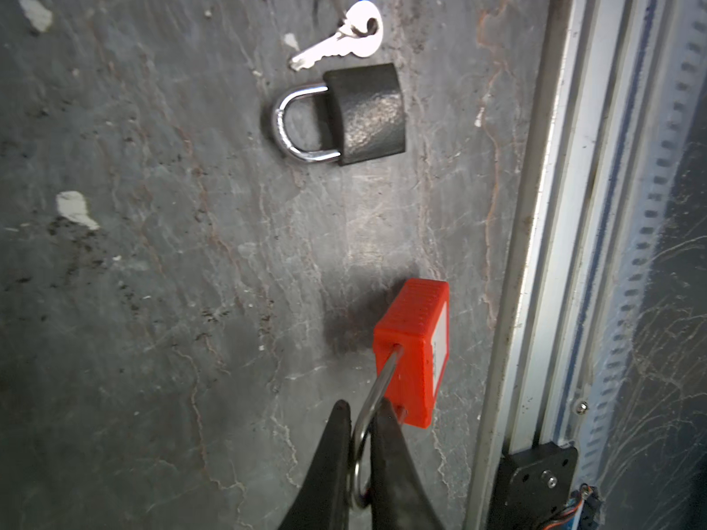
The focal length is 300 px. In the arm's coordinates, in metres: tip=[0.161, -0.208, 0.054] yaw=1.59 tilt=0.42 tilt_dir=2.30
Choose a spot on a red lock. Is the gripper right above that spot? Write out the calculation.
Red lock: pixel (411, 326)
Spot straight below the gripper: (325, 348)
Offset right in the picture ≈ 0.026 m
Offset up in the picture ≈ 0.020 m
Picture right, in the arm's axes = (cos(yaw), sin(yaw)) = (cos(1.59), sin(1.59)) = (-0.019, 1.000)
Picture up, in the arm's axes = (-sin(yaw), cos(yaw)) = (-1.000, -0.019)
Move = offset right * picture right + offset up * picture up = 0.026 * (-0.019, 1.000) + 0.020 * (-1.000, -0.019) = (-0.020, 0.026) m
Target = tip + move = (0.161, -0.208) + (-0.020, 0.026) = (0.141, -0.182) m
Length of the move = sqrt((-0.020)^2 + 0.026^2) = 0.033 m
Lined up (within 0.02 m)? 0.033 >= 0.02, so no
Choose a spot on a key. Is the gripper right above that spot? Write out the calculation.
Key: pixel (358, 39)
Spot straight below the gripper: (325, 348)
Offset right in the picture ≈ 0.015 m
Offset up in the picture ≈ 0.121 m
Picture right, in the arm's axes = (cos(yaw), sin(yaw)) = (cos(1.59), sin(1.59)) = (-0.019, 1.000)
Picture up, in the arm's axes = (-sin(yaw), cos(yaw)) = (-1.000, -0.019)
Move = offset right * picture right + offset up * picture up = 0.015 * (-0.019, 1.000) + 0.121 * (-1.000, -0.019) = (-0.121, 0.013) m
Target = tip + move = (0.161, -0.208) + (-0.121, 0.013) = (0.040, -0.195) m
Length of the move = sqrt((-0.121)^2 + 0.013^2) = 0.122 m
Lined up (within 0.02 m)? 0.122 >= 0.02, so no
